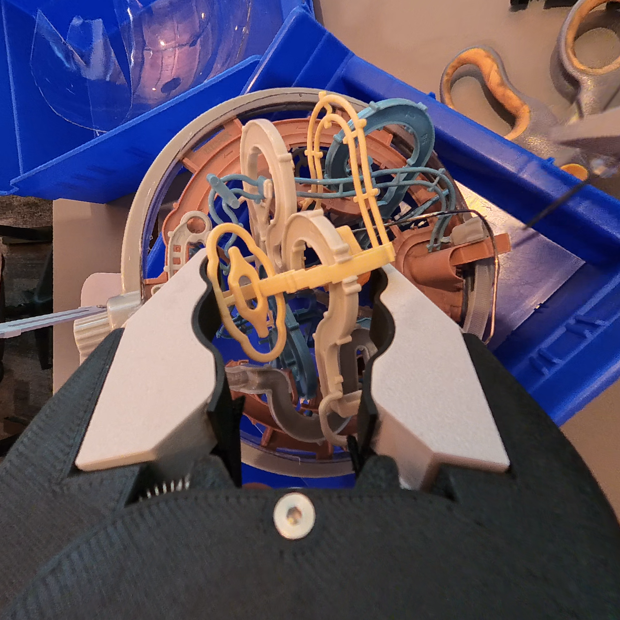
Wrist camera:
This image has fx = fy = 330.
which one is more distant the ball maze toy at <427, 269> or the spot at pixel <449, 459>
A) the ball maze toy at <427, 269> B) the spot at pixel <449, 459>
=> A) the ball maze toy at <427, 269>
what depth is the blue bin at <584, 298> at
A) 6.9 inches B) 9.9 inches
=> A) 6.9 inches
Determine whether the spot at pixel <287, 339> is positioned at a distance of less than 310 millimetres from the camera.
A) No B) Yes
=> B) Yes
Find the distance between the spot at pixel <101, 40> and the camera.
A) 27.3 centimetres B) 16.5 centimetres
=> A) 27.3 centimetres
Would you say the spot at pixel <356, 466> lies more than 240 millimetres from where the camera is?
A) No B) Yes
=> A) No
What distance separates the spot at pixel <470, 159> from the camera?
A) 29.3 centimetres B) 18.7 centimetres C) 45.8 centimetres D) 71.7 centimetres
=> B) 18.7 centimetres
